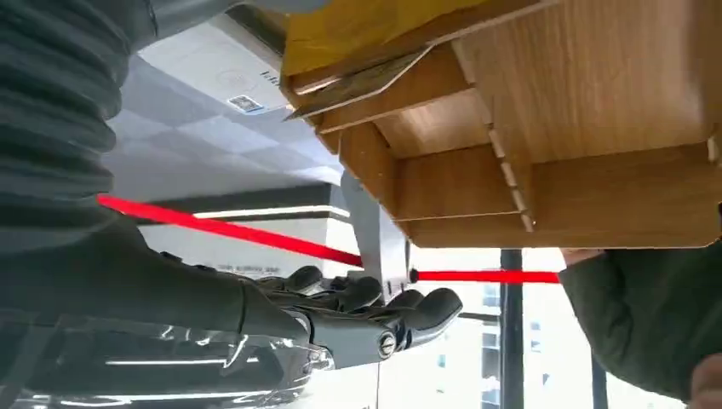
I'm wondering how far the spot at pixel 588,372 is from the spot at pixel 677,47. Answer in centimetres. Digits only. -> 328.1
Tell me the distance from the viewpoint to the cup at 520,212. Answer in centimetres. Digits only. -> Cup not visible
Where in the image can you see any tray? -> 546,111
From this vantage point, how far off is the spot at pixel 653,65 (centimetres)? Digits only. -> 18.7
